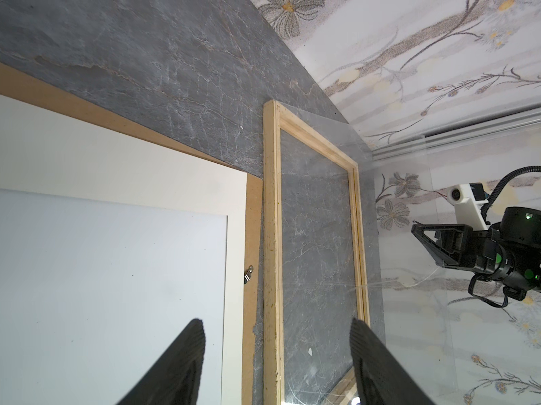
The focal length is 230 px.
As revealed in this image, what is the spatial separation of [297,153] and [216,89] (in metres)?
0.17

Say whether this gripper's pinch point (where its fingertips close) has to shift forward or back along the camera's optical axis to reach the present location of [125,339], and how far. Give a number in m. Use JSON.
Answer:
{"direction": "forward", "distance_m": 0.072}

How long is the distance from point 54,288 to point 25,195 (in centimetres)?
5.4

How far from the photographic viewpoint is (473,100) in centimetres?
57.9

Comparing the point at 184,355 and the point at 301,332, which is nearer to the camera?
the point at 184,355

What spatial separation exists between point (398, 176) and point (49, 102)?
0.86 meters

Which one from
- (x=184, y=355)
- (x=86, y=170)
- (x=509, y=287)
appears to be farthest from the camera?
(x=509, y=287)

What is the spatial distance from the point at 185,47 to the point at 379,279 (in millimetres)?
695

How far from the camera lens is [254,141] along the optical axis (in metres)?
0.30

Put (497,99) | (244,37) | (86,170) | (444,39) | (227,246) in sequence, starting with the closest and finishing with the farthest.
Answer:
(86,170), (227,246), (244,37), (444,39), (497,99)

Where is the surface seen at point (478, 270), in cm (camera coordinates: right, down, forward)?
(31.7, 9.7, 33.2)

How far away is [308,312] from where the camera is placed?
0.35 metres

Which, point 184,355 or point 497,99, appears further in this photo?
point 497,99

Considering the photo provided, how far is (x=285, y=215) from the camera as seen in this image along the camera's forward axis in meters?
0.34

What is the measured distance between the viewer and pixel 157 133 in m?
0.20

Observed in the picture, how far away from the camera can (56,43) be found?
6.26 inches

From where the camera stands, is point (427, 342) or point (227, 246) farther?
point (427, 342)

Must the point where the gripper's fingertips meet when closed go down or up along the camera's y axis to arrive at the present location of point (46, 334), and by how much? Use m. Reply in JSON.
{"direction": "down", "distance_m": 0.022}

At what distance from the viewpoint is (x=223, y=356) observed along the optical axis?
22.5 cm

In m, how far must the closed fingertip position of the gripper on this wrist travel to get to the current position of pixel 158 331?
0.14

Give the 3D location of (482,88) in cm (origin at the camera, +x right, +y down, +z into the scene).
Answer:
(53.0, -26.7, 54.1)

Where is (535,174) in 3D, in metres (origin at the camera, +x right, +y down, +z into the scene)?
(0.698, -0.068, 0.565)

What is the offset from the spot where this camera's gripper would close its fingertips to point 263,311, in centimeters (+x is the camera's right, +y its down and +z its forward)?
(-1.0, 7.5, 18.3)

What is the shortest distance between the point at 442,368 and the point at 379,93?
2.398ft

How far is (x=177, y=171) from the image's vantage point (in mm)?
209

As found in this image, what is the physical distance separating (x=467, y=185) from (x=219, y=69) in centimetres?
43.6

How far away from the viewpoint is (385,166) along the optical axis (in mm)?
811
